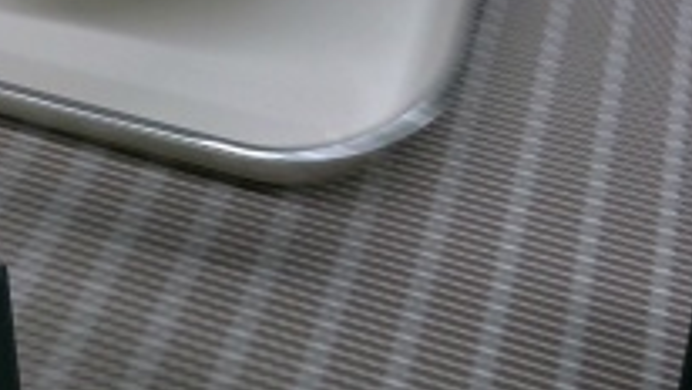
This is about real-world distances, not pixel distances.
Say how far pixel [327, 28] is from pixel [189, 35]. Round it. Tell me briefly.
The distance separating pixel [327, 28] and pixel [189, 35] is roughly 1 in.
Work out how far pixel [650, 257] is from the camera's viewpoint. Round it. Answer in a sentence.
From where the picture was taken, pixel [650, 257] is about 5 in away.
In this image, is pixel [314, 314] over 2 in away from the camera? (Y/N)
Y
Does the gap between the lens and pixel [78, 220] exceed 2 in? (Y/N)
Y
